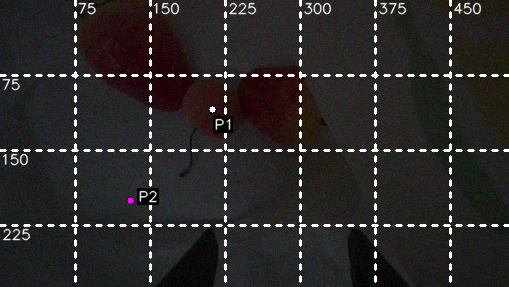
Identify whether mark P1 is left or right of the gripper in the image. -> left
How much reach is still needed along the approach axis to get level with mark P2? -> approx. 1.7 inches
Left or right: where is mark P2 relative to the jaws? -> left
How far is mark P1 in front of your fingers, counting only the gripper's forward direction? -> approx. 2.4 inches
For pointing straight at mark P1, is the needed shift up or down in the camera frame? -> up
